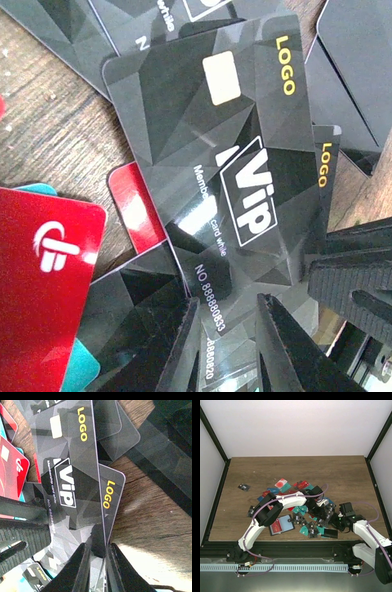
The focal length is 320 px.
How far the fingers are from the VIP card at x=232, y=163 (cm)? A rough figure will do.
4

